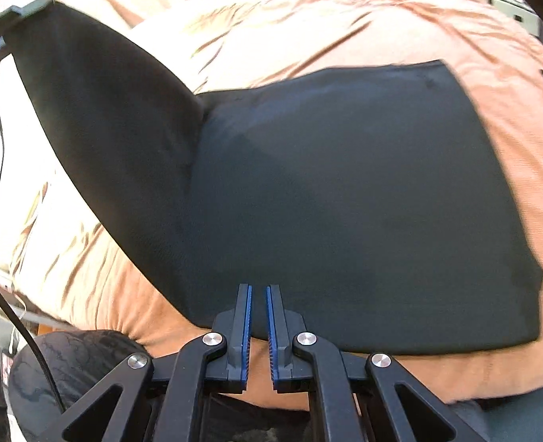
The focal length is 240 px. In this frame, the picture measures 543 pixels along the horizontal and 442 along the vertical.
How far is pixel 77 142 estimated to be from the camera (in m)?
0.14

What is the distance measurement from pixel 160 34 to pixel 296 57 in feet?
2.62

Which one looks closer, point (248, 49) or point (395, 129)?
point (395, 129)

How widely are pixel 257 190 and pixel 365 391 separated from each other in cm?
16.9

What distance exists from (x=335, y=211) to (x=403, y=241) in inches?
2.12

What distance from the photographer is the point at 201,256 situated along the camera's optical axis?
0.21 meters

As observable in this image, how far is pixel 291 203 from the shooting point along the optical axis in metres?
0.19

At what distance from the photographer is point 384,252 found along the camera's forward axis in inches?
6.29

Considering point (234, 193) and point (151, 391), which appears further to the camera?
point (234, 193)

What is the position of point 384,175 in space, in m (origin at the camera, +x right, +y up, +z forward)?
(0.085, 0.035, 0.177)

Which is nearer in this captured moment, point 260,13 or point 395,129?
point 395,129

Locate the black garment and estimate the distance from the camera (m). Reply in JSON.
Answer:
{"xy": [361, 200], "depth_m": 0.177}

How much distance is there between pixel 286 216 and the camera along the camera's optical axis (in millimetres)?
192

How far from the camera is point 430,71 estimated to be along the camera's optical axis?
214 millimetres

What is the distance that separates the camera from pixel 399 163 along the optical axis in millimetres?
175

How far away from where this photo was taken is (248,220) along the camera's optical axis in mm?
201

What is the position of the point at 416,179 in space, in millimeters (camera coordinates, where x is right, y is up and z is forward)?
(109, 32, 167)

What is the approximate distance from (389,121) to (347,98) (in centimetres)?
5.2
